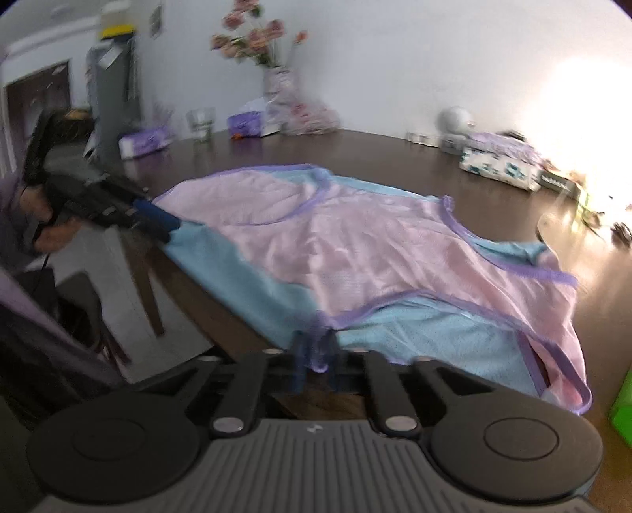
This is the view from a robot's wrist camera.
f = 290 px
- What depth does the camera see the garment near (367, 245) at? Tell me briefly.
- The z-distance from the camera to the garment near (367, 245) is 26.7 cm.
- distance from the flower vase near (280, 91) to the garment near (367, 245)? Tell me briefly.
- From the flower vase near (280, 91) to the garment near (367, 245) it is 94.5 cm.
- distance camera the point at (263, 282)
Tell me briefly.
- The distance between the lens and the point at (263, 282) is 21.4 cm.
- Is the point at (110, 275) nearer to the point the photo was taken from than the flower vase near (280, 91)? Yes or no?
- no
